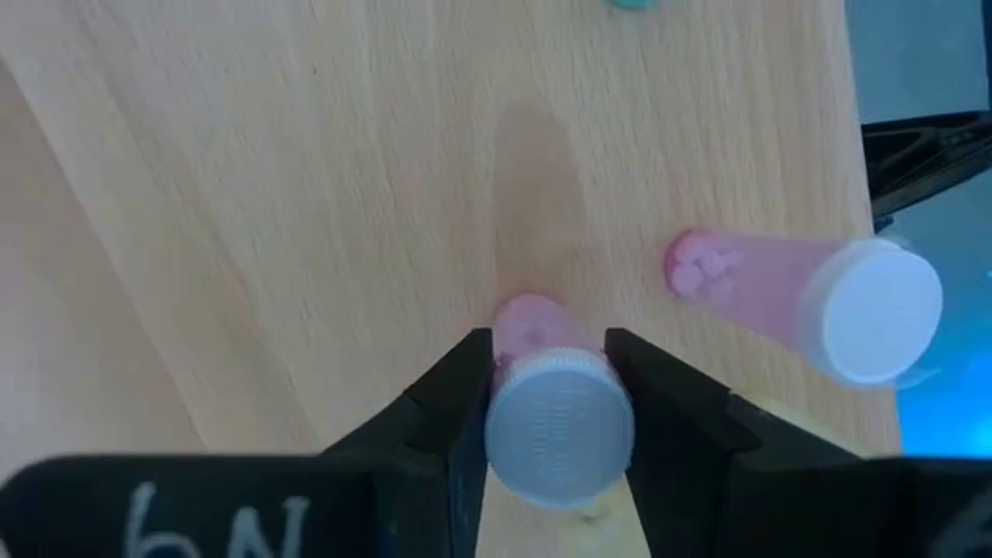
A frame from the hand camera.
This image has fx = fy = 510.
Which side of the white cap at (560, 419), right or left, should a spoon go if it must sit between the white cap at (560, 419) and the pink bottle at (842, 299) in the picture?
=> right
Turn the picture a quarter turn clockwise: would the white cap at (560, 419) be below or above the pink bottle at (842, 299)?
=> above
